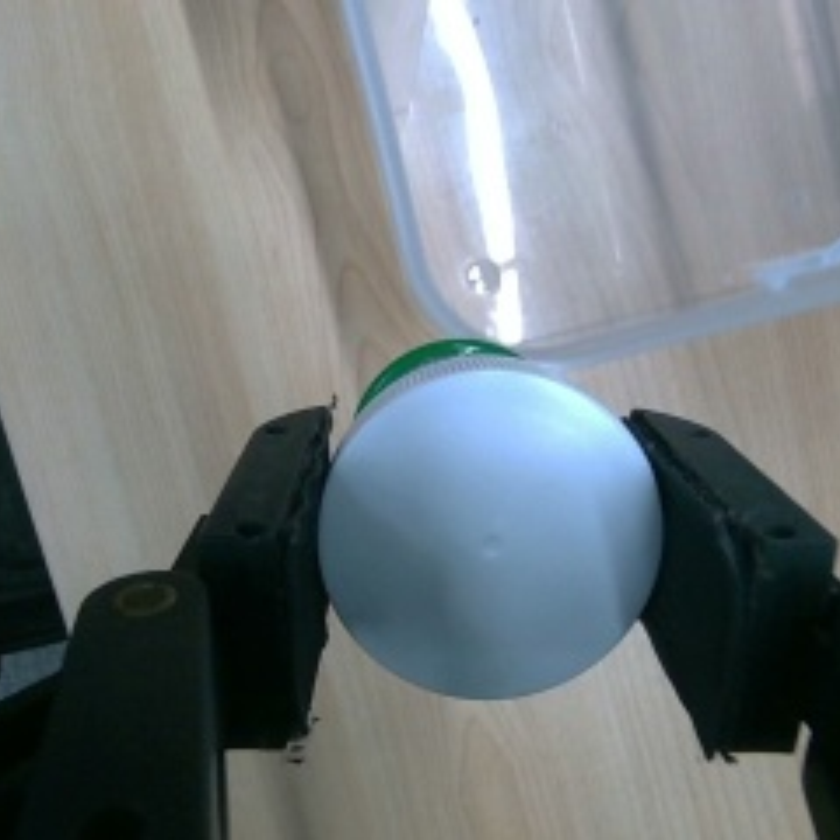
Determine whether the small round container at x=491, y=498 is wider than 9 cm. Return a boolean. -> False
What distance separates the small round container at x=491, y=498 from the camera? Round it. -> I'd say 9 cm.
